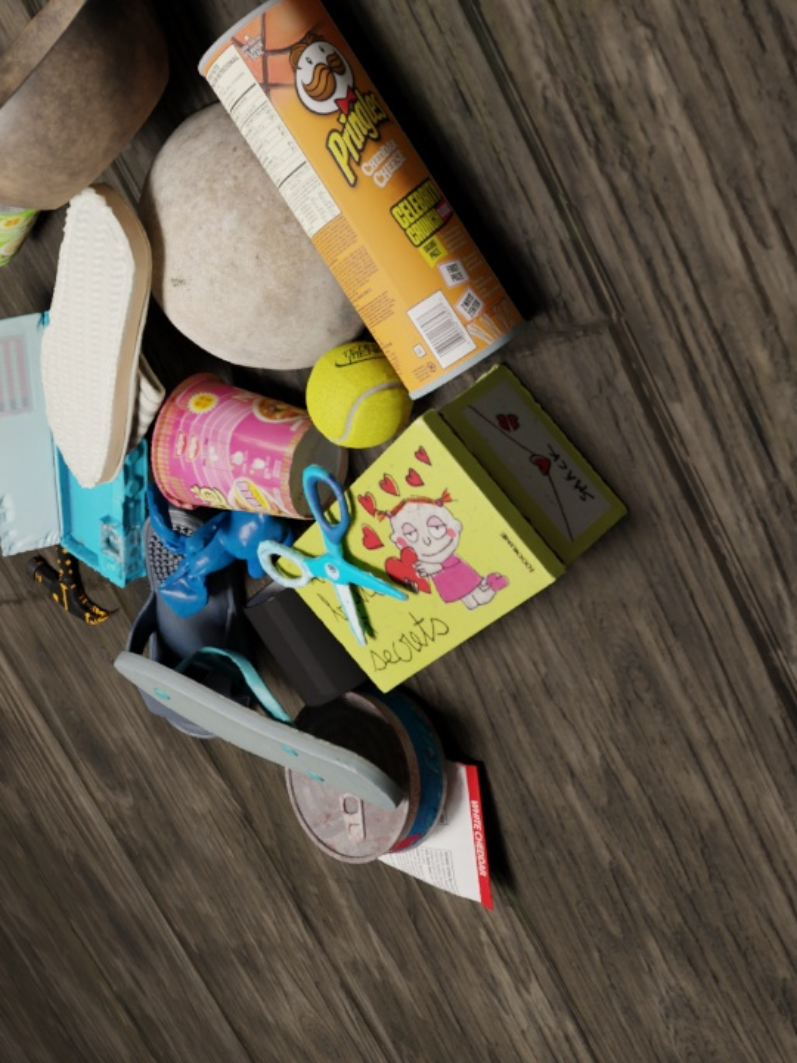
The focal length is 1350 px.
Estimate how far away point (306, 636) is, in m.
0.97
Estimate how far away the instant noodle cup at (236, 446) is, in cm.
93.3
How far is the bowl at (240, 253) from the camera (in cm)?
84.8
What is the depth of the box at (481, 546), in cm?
84.7
